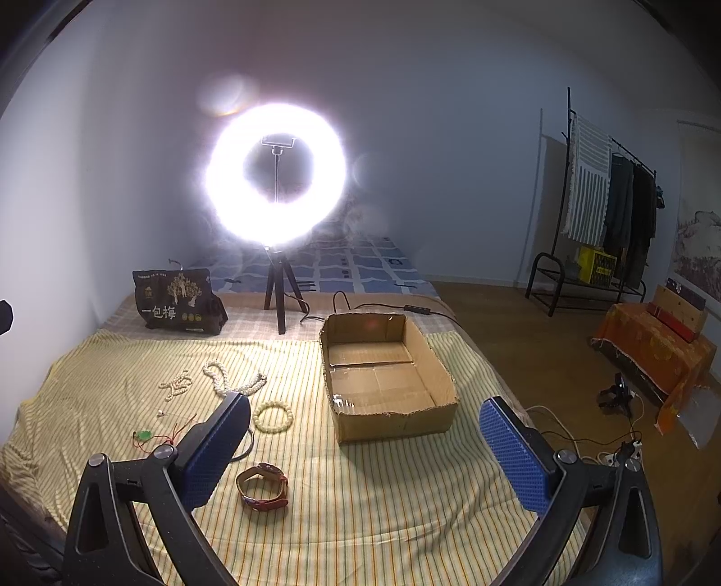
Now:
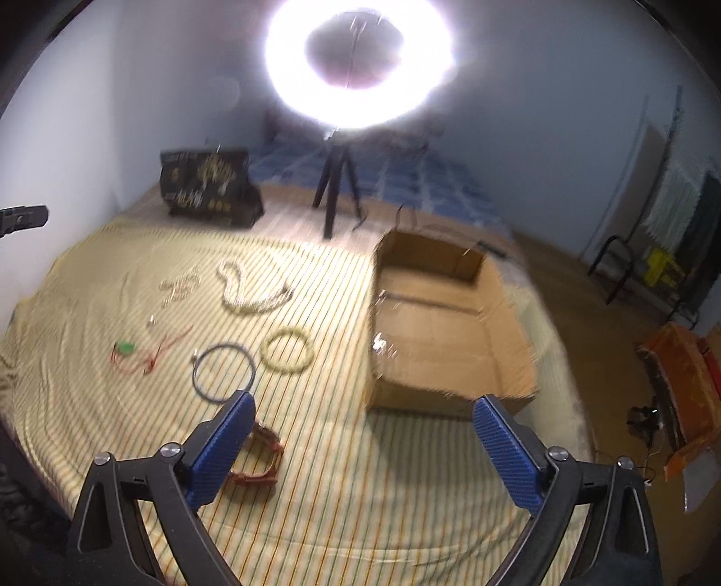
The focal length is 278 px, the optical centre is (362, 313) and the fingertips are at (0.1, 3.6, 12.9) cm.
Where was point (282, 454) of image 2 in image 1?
[287, 484]
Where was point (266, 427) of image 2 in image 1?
[270, 465]
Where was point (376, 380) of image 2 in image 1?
[337, 416]
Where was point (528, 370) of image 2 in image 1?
[451, 389]
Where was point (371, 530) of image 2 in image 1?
[365, 522]
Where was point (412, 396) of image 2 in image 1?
[368, 424]
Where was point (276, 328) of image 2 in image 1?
[261, 404]
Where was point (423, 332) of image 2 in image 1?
[370, 386]
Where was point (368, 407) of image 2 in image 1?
[339, 442]
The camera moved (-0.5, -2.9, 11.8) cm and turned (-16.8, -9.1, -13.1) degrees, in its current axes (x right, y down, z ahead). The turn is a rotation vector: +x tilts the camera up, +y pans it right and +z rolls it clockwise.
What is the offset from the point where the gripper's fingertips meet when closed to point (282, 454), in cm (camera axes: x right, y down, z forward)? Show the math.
Same point in image 1: (287, 484)
Lens distortion: too large to triangulate
Depth by eye ≈ 20.9 cm
Right of the camera ≈ -6.9 cm
Down from the camera ≈ 12.1 cm
From the fingertips = (right, down, depth) - fingertips = (-6.9, 12.1, 20.9) - (0.1, 3.6, 12.9) = (-7.0, 8.5, 8.0) cm
Would closing now pinch that exact spot? no
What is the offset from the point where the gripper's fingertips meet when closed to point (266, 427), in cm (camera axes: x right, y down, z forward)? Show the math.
Same point in image 1: (270, 465)
Lens distortion: too large to triangulate
Depth by eye ≈ 21.2 cm
Right of the camera ≈ -8.2 cm
Down from the camera ≈ 9.7 cm
From the fingertips = (right, down, depth) - fingertips = (-8.2, 9.7, 21.2) - (0.1, 3.6, 12.9) = (-8.3, 6.1, 8.3) cm
Would closing now pinch that exact spot? no
